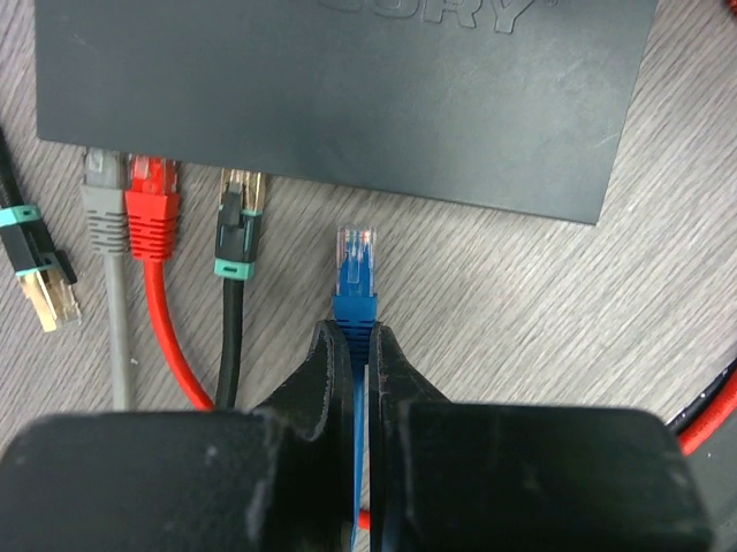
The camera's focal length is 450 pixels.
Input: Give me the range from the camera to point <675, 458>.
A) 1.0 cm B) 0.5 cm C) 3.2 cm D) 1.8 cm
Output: C
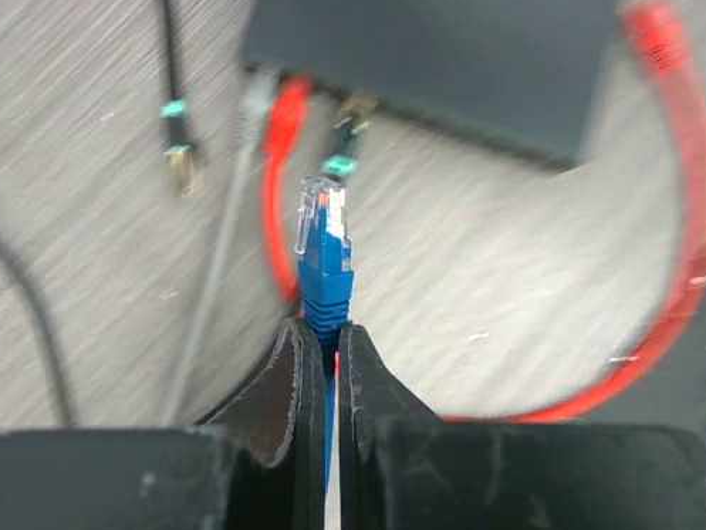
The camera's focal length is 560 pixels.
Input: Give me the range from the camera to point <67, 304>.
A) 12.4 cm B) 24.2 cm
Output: B
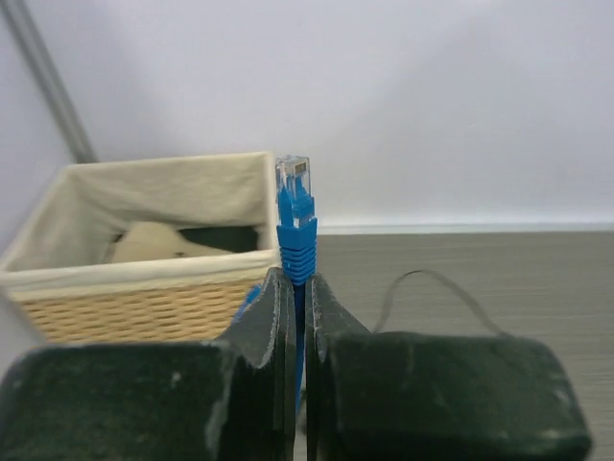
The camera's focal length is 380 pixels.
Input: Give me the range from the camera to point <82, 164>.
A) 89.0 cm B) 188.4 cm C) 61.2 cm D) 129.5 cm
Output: C
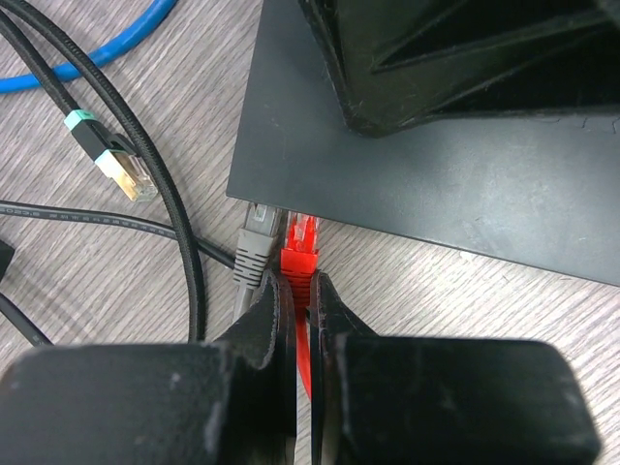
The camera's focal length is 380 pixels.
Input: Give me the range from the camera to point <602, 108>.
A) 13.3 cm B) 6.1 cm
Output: B
